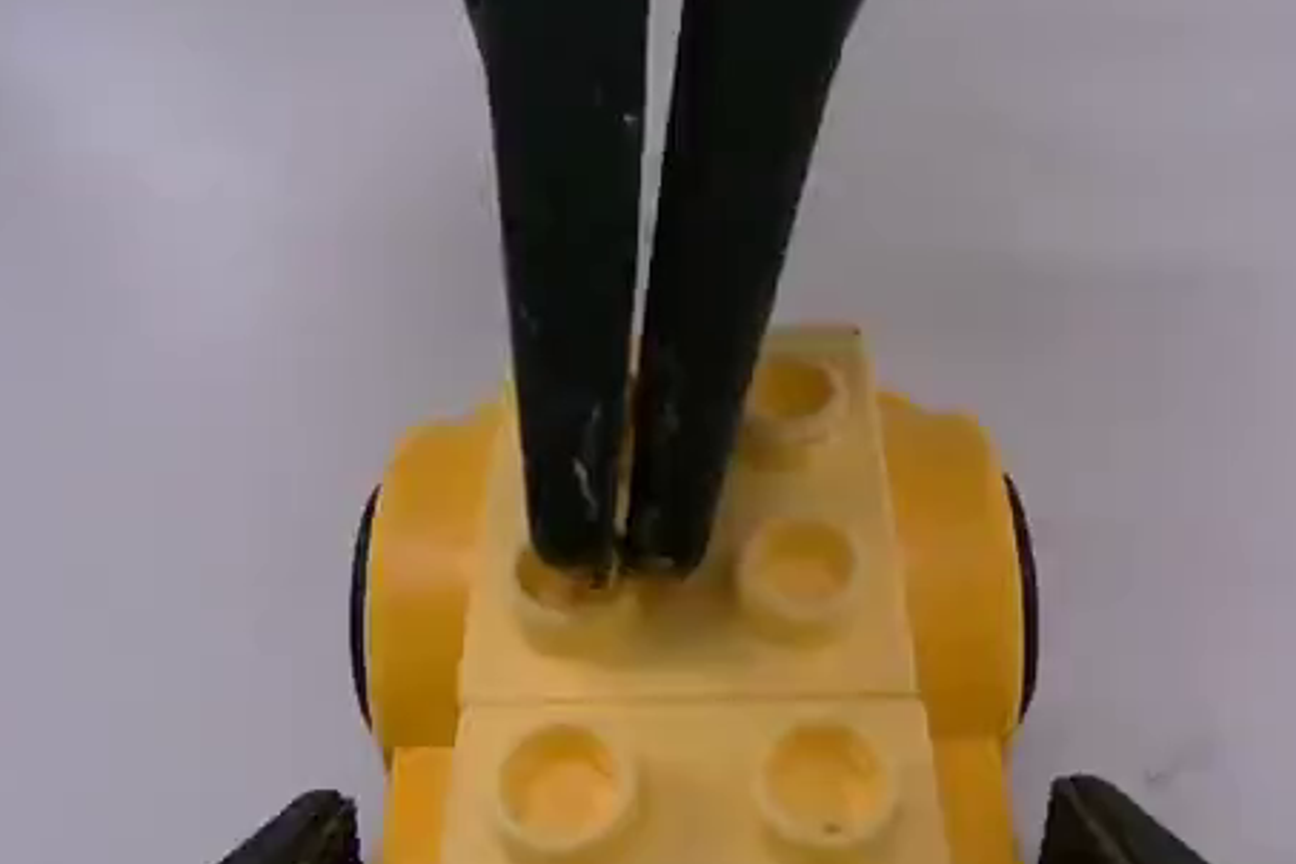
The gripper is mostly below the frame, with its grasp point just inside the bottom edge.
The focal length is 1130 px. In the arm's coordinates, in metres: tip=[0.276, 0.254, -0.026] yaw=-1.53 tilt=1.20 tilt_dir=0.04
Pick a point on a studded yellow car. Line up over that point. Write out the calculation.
Studded yellow car: pixel (690, 716)
Spot straight below the gripper: (715, 850)
Error right in the image ~ -0.001 m
Error up in the image ~ -0.004 m
Image right, in the arm's axes = (cos(yaw), sin(yaw)) = (cos(-1.53), sin(-1.53)) = (0.041, -0.999)
Image up, in the arm's axes = (-sin(yaw), cos(yaw)) = (0.999, 0.041)
Move = error right * image right + error up * image up = -0.001 * (0.041, -0.999) + (-0.004) * (0.999, 0.041) = (-0.004, 0.001) m
New position = tip + move = (0.276, 0.254) + (-0.004, 0.001) = (0.272, 0.255) m
Distance to move = sqrt((-0.004)**2 + 0.001**2) = 0.004 m
Already lined up (within 0.02 m)? 0.004 < 0.02, so yes
